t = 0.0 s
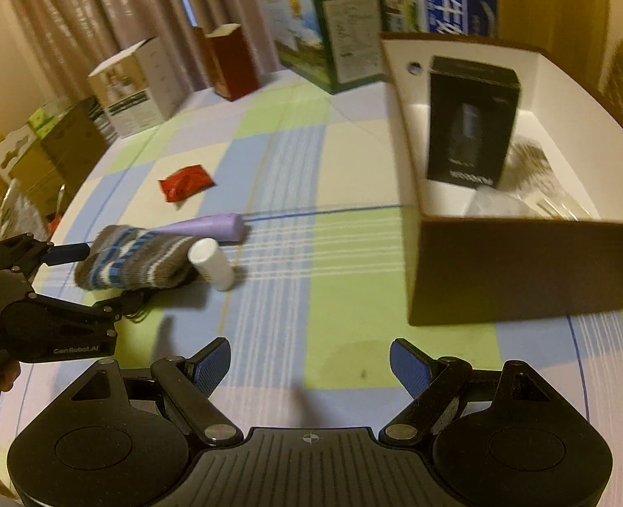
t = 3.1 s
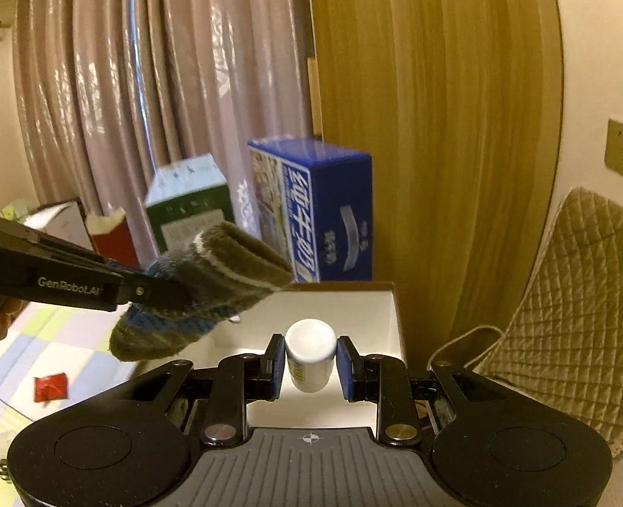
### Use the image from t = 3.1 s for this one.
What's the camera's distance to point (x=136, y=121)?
The depth is 1.173 m.

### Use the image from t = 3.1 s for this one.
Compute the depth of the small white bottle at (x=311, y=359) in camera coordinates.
The camera is 0.123 m from the small white bottle at (x=311, y=359).

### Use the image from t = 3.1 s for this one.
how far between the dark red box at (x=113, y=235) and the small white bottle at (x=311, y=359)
approx 0.534 m

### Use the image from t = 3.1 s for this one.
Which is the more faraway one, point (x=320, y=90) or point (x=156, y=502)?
That's point (x=320, y=90).

